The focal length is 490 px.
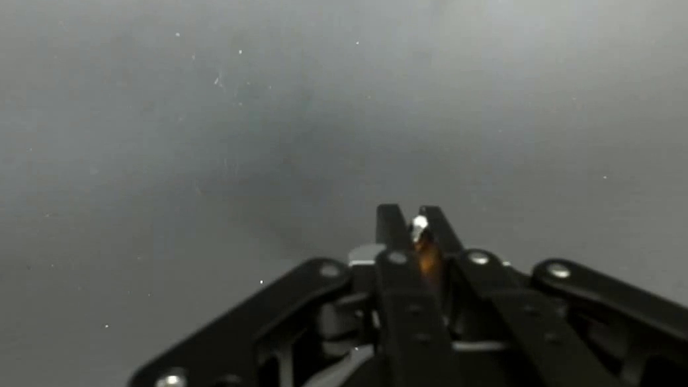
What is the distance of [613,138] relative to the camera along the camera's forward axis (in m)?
0.27

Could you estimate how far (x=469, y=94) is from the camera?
0.25 metres

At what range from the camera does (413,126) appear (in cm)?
25.5

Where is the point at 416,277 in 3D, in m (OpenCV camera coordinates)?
(0.018, 0.021, 0.120)

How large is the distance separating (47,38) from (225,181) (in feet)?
0.35

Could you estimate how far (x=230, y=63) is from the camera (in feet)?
0.76

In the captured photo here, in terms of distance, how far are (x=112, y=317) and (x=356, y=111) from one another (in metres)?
0.18

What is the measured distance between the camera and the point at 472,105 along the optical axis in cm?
25.6

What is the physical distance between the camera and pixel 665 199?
0.29 metres

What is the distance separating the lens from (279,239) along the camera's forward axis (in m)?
0.27

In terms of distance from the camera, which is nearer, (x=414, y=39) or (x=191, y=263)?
(x=414, y=39)

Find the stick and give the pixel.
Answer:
[429, 260]

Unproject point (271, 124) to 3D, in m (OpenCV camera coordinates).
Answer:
(-0.037, -0.035, 0.245)

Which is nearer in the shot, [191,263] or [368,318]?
[368,318]

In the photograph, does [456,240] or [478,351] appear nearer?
[478,351]

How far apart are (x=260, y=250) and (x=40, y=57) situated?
0.14 meters

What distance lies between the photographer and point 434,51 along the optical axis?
24.4cm

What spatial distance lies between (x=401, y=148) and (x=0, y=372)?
0.26 m
